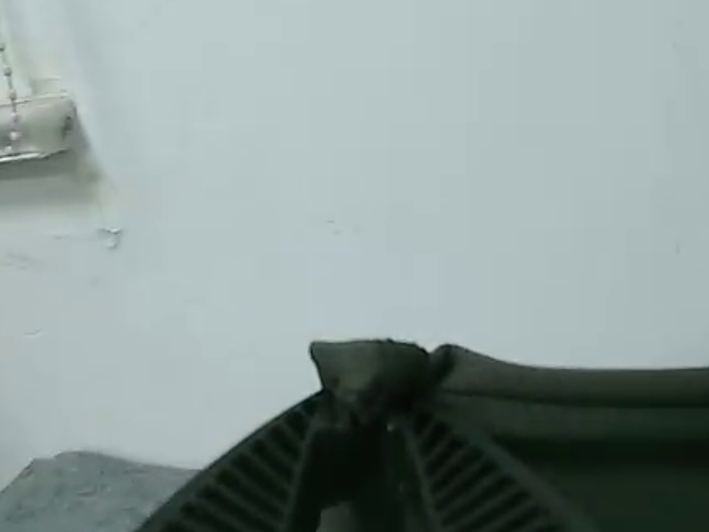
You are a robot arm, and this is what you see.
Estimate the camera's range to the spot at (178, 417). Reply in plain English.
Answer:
Close to 54.8 centimetres.
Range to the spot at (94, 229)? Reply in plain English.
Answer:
50.6 centimetres.
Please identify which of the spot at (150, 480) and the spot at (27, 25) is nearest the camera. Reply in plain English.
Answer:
It's the spot at (27, 25).
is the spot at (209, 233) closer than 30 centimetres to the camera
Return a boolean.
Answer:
False
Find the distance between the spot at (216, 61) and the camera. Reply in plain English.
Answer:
It's 43.7 centimetres away.
